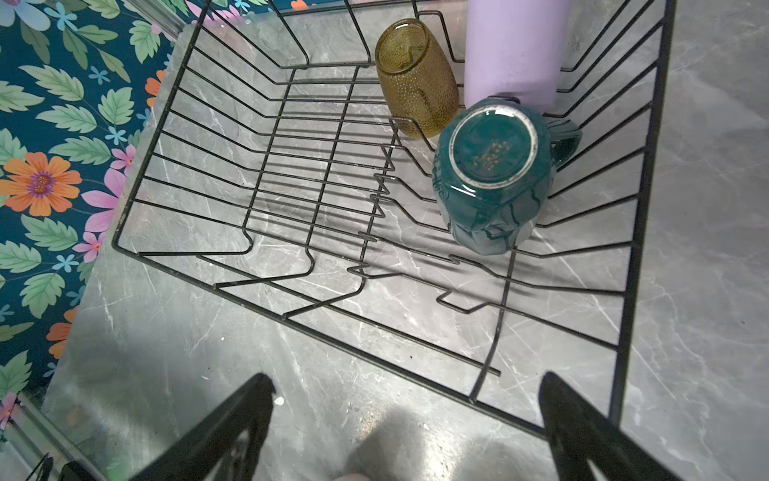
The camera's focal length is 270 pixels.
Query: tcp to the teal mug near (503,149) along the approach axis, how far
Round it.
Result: 9 cm.
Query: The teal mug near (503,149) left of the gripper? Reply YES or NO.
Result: NO.
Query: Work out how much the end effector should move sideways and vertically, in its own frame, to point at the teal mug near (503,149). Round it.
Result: 6 cm to the right, 6 cm up.
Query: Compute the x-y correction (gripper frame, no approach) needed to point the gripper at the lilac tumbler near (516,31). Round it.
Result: 7 cm to the right, 11 cm up.
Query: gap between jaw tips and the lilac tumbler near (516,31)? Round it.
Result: 18 cm.
